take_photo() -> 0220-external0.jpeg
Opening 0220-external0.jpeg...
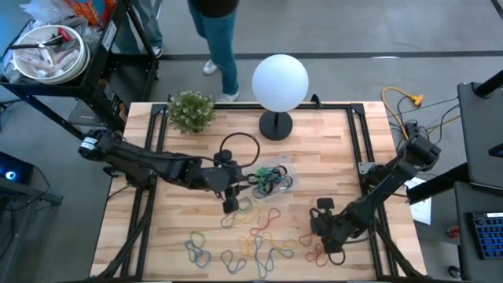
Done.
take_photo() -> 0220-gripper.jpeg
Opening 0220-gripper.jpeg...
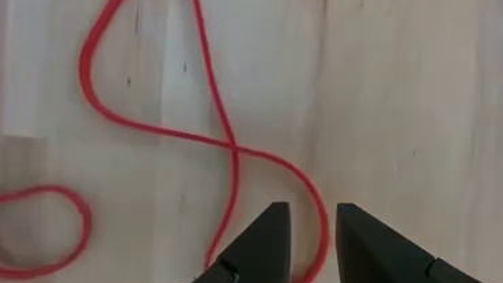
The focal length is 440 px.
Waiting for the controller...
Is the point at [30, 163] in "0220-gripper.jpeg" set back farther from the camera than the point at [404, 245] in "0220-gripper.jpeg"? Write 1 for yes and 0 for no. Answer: 1
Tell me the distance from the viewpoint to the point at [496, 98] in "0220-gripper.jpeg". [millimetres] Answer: The camera is 124 millimetres from the point at [496, 98] in "0220-gripper.jpeg".
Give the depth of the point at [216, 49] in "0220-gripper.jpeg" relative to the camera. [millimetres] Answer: Maybe 126 millimetres.
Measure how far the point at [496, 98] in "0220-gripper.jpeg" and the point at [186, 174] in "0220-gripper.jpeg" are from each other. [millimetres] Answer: The distance is about 92 millimetres.
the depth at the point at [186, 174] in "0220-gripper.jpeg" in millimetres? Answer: Looks like 125 millimetres.
